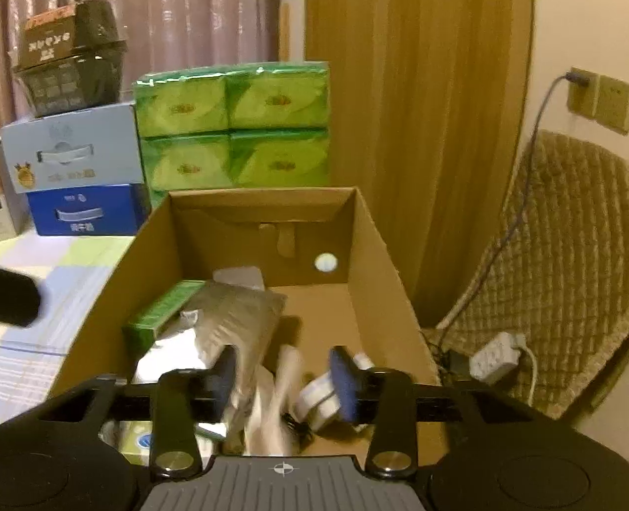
What's the extra depth of the quilted chair at (591,245) beyond the foil pouch at (235,314), in inches? Round it. Say it as you would aloud. -> seven inches
Distance from camera: which is greater, the wooden door at (418,96) or the spot at pixel (573,246)? -> the wooden door at (418,96)
In this picture, how far from the camera is the spot at pixel (422,117), in inches? Round it. Say it as you would aloud. -> twenty-seven inches
